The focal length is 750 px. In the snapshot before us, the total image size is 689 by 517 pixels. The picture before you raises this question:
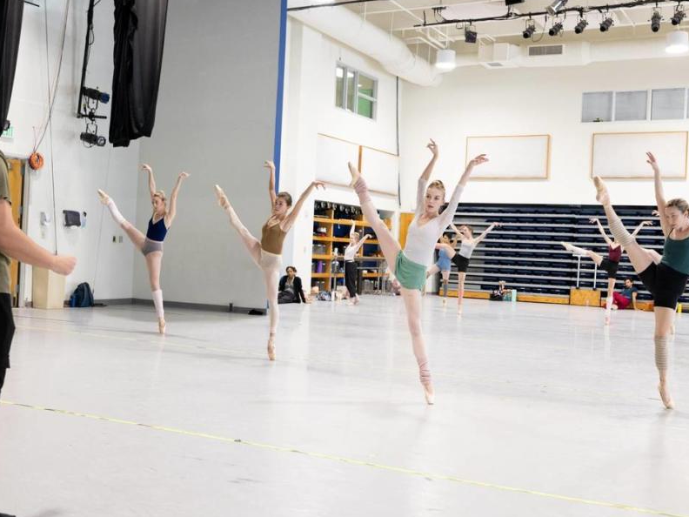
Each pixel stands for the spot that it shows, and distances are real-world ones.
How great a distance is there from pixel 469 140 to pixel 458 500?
1976 cm

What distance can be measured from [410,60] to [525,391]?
1485 centimetres

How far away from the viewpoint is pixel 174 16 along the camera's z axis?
13978 millimetres

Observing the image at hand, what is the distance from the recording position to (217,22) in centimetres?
1349

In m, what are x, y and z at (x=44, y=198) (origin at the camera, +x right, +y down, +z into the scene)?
(-4.96, -1.00, 12.32)

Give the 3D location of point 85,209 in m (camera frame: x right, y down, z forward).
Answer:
(-4.58, -0.87, 13.18)

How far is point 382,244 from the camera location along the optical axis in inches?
239

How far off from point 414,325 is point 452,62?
14.1 m

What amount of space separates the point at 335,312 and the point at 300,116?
5.51 metres

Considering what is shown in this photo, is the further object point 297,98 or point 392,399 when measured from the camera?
point 297,98

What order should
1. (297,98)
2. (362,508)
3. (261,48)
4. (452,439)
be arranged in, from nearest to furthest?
1. (362,508)
2. (452,439)
3. (261,48)
4. (297,98)

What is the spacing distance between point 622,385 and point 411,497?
4402mm

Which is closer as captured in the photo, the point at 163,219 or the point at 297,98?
the point at 163,219

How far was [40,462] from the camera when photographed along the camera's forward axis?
368 centimetres

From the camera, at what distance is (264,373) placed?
6.75 metres

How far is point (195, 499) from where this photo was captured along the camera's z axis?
128 inches

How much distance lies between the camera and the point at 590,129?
833 inches

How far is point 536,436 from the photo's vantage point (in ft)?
16.0

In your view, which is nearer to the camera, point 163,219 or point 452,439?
point 452,439

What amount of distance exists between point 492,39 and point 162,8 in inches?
491

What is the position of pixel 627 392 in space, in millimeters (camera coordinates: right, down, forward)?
(2535, 1204, 6756)

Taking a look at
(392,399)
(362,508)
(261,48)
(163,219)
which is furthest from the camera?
(261,48)

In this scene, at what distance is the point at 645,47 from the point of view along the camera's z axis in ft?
61.6
